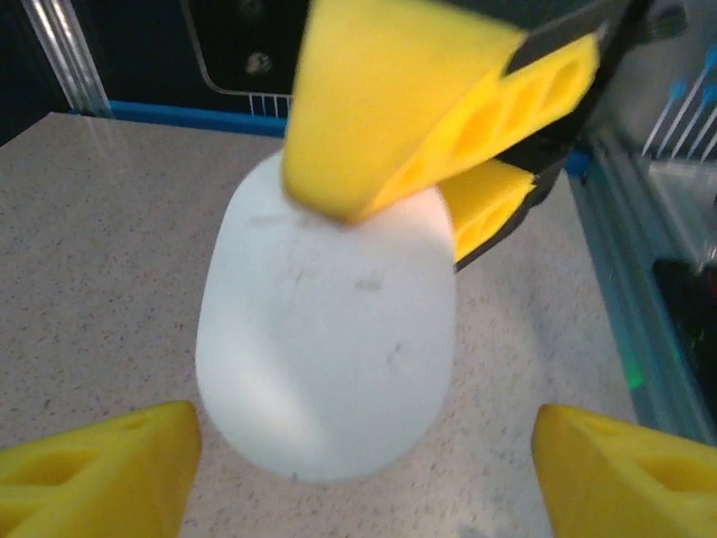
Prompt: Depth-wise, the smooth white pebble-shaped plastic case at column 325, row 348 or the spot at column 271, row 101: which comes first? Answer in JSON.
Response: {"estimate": "smooth white pebble-shaped plastic case at column 325, row 348"}

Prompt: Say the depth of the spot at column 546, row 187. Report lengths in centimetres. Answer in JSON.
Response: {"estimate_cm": 12.1}

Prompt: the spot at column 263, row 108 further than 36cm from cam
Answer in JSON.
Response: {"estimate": true}

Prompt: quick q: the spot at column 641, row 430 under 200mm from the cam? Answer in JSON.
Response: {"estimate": true}

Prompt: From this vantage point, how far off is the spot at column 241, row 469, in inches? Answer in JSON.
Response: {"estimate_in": 11.0}

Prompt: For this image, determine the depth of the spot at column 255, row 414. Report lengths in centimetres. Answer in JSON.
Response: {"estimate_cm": 6.2}

